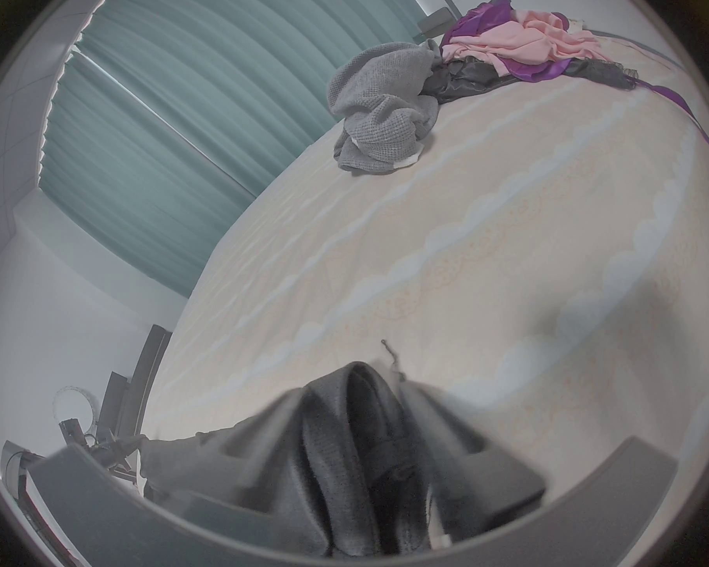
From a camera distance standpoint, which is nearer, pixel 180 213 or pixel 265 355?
pixel 265 355

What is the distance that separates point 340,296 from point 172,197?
1.959 m

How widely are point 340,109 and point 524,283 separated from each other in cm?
26.8

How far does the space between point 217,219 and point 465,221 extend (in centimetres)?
185.9

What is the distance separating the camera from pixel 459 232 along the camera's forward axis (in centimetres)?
10.7

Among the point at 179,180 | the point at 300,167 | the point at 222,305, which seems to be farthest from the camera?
the point at 179,180

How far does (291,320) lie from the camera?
160 mm

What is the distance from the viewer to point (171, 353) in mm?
513

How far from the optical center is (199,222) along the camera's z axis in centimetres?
141.9

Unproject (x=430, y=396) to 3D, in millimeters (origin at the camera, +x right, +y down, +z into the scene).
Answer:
(29, 43, 68)

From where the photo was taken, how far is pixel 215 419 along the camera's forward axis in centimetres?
15.5

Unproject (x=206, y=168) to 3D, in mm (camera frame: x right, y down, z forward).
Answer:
(-1061, -839, 1126)

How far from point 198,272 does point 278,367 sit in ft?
7.637

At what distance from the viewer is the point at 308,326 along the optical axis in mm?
142

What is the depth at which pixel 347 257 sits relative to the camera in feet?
0.519

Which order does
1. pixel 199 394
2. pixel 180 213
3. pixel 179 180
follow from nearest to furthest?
1. pixel 199 394
2. pixel 179 180
3. pixel 180 213

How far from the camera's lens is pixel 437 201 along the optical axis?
0.431 ft

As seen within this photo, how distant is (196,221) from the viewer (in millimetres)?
1411

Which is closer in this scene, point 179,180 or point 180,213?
point 179,180

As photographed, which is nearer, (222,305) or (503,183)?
(503,183)

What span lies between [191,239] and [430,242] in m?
2.134

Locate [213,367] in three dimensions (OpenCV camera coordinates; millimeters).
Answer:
(-183, 110, 217)

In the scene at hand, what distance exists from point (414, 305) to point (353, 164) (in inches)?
7.29
